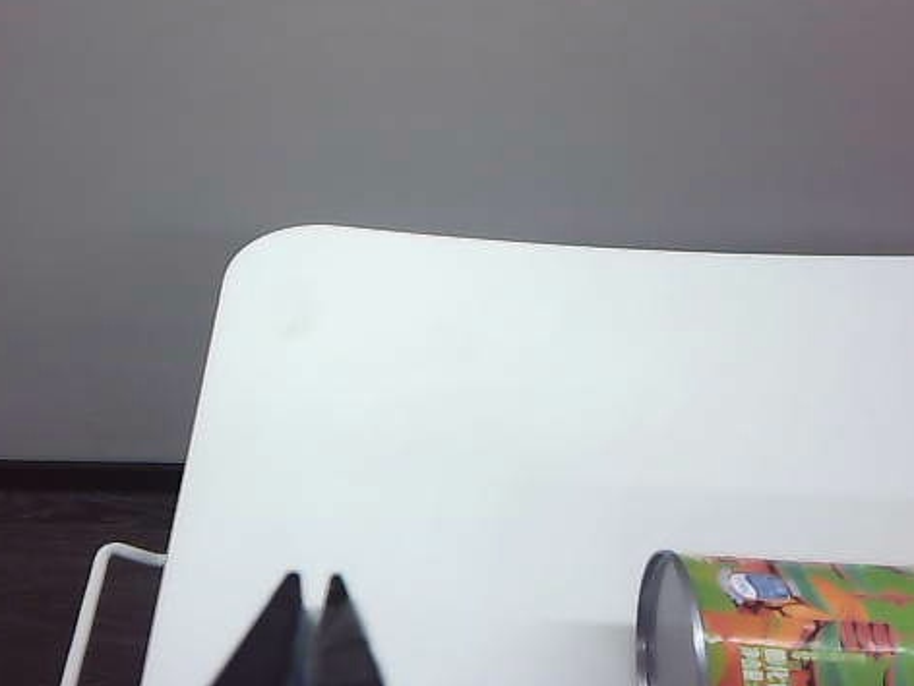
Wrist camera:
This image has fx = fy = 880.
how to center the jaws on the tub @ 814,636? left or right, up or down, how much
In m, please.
Right: 0.124 m, down: 0.132 m
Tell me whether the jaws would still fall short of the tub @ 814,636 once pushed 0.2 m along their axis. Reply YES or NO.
NO
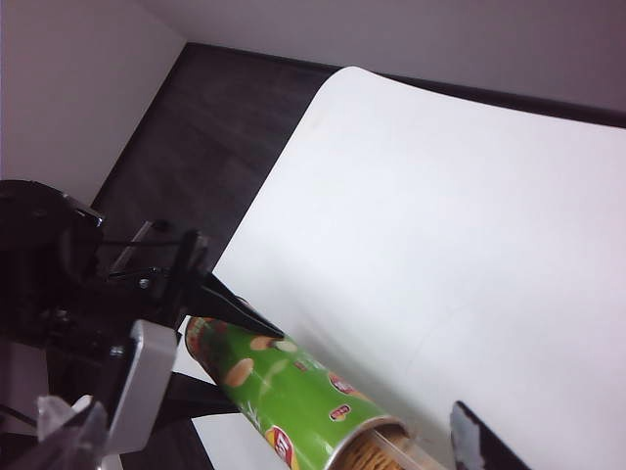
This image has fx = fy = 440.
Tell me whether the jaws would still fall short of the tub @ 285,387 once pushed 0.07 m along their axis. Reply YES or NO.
YES
